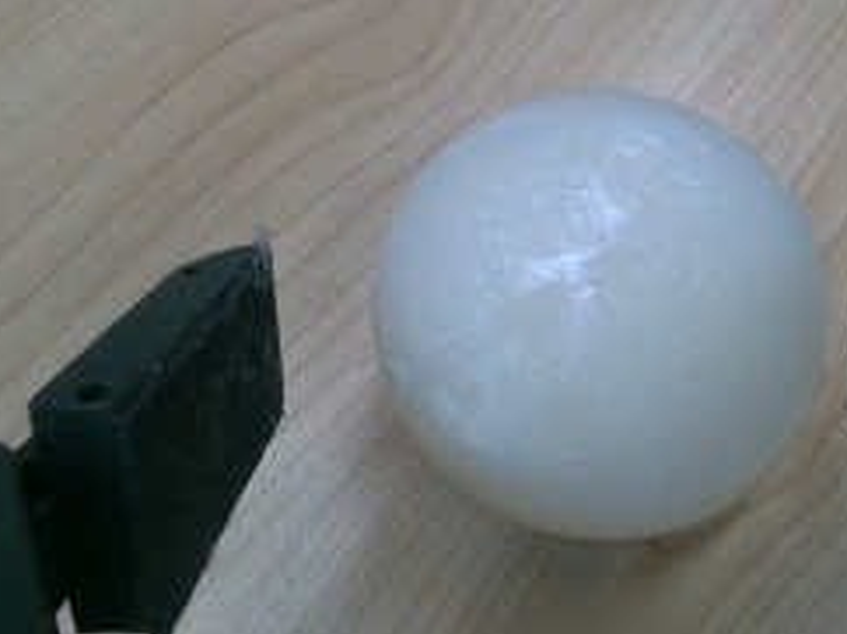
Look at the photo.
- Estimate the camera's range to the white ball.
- 10.1 centimeters
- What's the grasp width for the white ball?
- 6.2 centimeters
